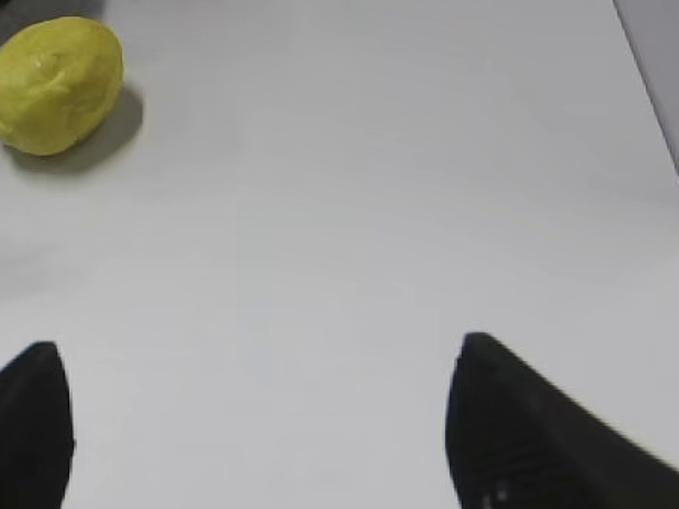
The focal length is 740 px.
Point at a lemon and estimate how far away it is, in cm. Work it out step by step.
Pixel: (52, 83)
Edges: (10, 39), (97, 127)
Apparent span = sqrt((97 - 10)**2 + (127 - 39)**2) = 124 px
Real span ~ 6.7 cm
Depth = focal length * real span / apparent span = 740 * 6.7 / 124 = 40.0 cm
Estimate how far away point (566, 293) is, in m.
0.39
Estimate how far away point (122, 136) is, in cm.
45.2
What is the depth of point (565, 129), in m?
0.46
